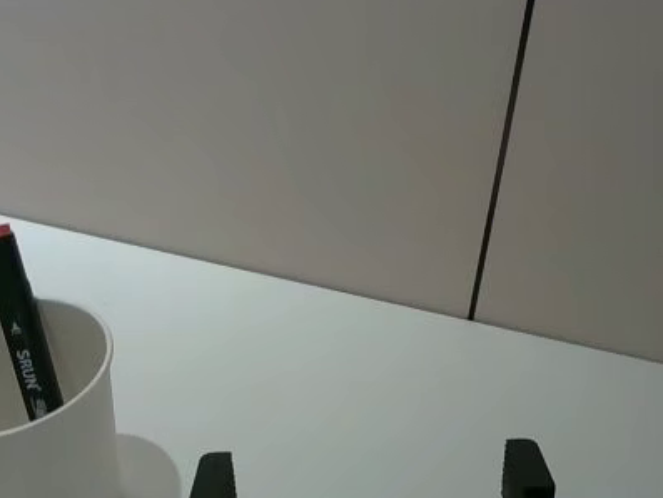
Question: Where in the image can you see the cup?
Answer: x=9, y=448

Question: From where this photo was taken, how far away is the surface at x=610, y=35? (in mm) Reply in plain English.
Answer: Its depth is about 361mm.

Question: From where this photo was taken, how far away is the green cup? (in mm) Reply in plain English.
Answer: This image doesn't seem to have a green cup in it.

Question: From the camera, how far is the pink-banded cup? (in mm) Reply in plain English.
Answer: I'd need a view that shows the pink-banded cup, and this one doesn't.

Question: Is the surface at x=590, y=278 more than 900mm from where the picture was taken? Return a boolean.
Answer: false

